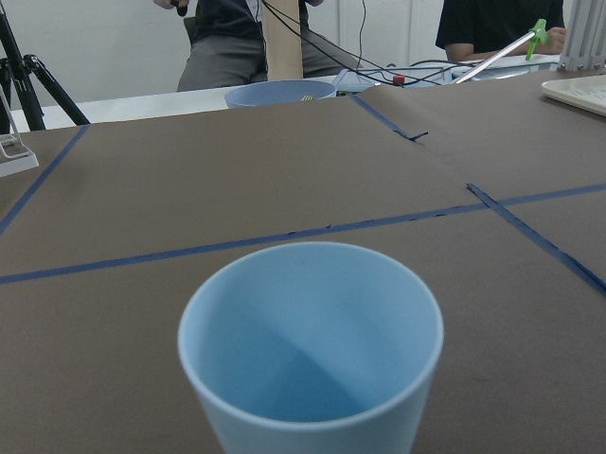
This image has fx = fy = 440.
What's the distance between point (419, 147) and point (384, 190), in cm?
11.8 cm
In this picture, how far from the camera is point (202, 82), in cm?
138.5 cm
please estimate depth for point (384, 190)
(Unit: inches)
15.3 in
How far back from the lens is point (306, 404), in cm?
17.7 cm
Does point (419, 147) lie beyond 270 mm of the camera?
yes
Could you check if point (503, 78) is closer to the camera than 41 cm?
no
